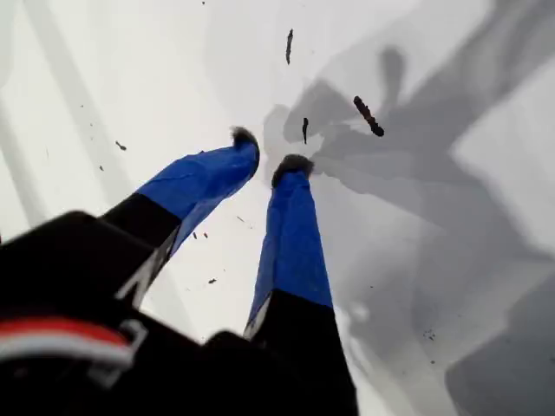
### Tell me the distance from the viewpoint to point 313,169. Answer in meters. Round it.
0.15 meters.

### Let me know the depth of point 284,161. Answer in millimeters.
157 millimeters.

